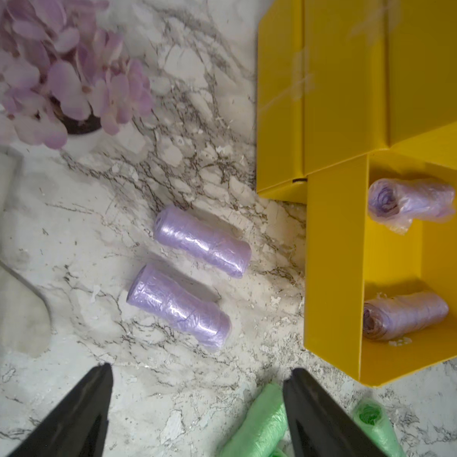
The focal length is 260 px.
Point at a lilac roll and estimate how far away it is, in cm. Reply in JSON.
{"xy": [157, 295], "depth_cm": 22.6}
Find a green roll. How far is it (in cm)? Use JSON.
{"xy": [254, 441], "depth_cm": 25.7}
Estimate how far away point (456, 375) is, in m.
0.442
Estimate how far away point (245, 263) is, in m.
0.266
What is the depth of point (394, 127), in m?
0.165
